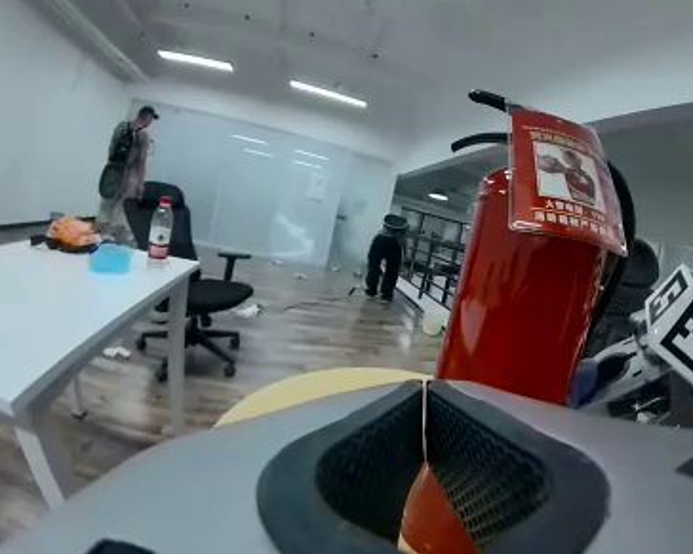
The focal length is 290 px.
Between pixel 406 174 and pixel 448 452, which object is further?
pixel 406 174

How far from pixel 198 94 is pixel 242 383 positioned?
558.7 cm

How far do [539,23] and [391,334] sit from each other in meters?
3.693

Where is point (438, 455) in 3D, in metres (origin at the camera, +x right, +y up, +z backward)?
(0.033, -0.072, -0.102)

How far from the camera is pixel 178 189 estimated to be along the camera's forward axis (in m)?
1.962

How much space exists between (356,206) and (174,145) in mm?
3707

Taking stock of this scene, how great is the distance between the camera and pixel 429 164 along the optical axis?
4.277 meters

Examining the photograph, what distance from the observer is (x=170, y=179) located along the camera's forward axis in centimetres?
505.0

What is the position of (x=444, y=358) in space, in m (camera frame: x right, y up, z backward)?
(0.089, -0.080, -0.258)

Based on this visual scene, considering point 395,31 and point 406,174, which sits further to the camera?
point 406,174

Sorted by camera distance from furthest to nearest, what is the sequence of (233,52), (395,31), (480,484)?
1. (233,52)
2. (395,31)
3. (480,484)

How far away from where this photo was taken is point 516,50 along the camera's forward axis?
225.0 centimetres

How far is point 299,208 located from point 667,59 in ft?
18.073

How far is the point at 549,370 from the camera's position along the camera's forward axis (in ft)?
0.625

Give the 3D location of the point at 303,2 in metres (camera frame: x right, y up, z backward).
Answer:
(-0.842, 3.730, -3.062)

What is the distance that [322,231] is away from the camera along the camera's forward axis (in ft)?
18.359

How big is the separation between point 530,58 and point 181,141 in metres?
5.794

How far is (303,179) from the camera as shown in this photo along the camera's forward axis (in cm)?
539.9

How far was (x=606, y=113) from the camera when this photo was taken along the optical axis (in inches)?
51.03

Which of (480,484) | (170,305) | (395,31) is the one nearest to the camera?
(480,484)

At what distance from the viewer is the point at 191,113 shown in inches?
192.88

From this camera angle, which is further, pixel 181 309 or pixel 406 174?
pixel 406 174

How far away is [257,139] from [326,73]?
1789mm
